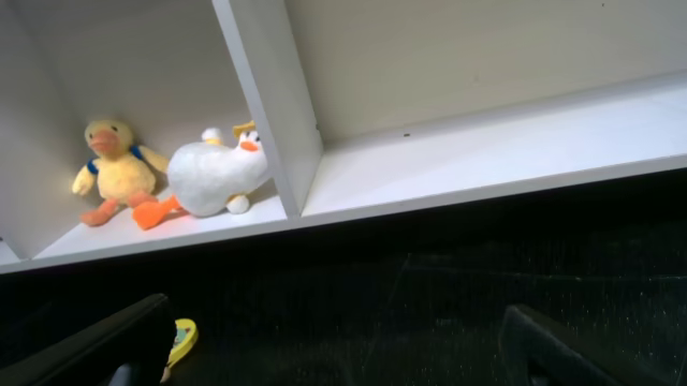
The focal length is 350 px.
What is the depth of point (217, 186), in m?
0.345
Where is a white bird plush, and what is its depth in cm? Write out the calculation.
Position in the image: (216, 172)
Opposite edges: (192, 144), (204, 216)
Apparent size = sqrt((204 - 192)^2 + (216 - 144)^2) = 73 px
Physical size: about 7.4 cm
Distance from the camera = focal length * physical size / apparent size = 350 * 7.4 / 73 = 35.5 cm
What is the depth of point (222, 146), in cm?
35.8
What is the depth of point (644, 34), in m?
0.411
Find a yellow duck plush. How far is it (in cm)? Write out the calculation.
Position in the image: (120, 171)
Opposite edges: (110, 218), (130, 129)
Apparent size = sqrt((130 - 110)^2 + (218 - 129)^2) = 91 px
Physical size: about 11.6 cm
Distance from the camera = focal length * physical size / apparent size = 350 * 11.6 / 91 = 44.6 cm
